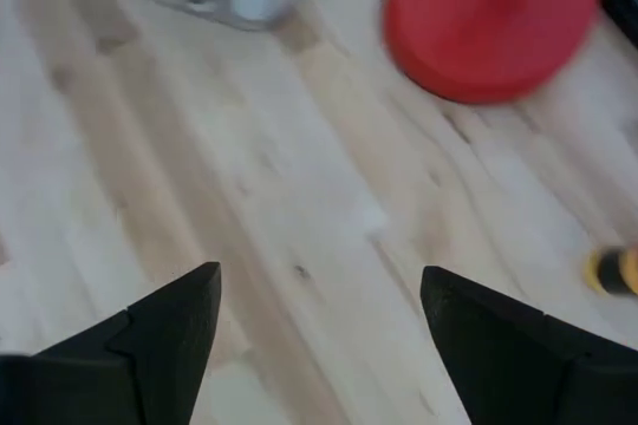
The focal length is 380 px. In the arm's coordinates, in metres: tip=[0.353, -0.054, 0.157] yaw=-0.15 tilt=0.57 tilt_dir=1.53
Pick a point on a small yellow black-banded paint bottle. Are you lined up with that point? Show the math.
Small yellow black-banded paint bottle: at (624, 270)
Going straight down, the gripper lands at: (320, 287)
Gap right in the picture ≈ 0.184 m
Gap up in the picture ≈ 0.009 m
Picture right, in the arm's axes = (cos(yaw), sin(yaw)) = (cos(-0.15), sin(-0.15)) = (0.989, -0.149)
Picture up, in the arm's axes = (-sin(yaw), cos(yaw)) = (0.149, 0.989)
Move = gap right × picture right + gap up × picture up = 0.184 × (0.989, -0.149) + 0.009 × (0.149, 0.989) = (0.183, -0.019) m
Target = tip + move = (0.353, -0.054) + (0.183, -0.019) = (0.536, -0.073) m
Length of the move = √(0.183² + (-0.019)²) = 0.184 m
Lined up (within 0.02 m)? 0.184 ≥ 0.02, so no
